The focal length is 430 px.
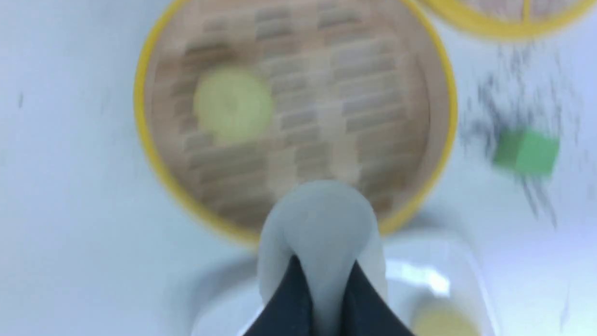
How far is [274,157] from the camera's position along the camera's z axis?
315mm

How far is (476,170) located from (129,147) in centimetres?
28.9

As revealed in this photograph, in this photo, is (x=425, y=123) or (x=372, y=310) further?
(x=425, y=123)

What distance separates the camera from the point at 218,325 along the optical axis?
0.329 meters

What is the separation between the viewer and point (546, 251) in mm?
386

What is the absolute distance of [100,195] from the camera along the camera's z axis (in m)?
0.330

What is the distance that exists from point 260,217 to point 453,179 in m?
0.177

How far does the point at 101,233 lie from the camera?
0.329m

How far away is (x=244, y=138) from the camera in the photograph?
0.313 meters

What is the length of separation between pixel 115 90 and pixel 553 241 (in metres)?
0.391

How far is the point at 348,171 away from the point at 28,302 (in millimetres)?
254

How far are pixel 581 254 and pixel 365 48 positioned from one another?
27.3 centimetres

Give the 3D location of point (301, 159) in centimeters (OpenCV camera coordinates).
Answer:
(0.2, -0.7, 31.8)

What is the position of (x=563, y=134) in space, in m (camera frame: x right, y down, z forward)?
(0.240, -0.031, 0.395)

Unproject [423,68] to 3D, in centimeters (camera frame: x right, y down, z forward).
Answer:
(9.3, -7.4, 32.4)

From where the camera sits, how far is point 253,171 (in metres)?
0.312

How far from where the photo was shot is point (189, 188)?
300 millimetres

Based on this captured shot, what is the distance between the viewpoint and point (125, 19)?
0.338 meters

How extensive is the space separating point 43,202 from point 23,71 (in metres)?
0.098
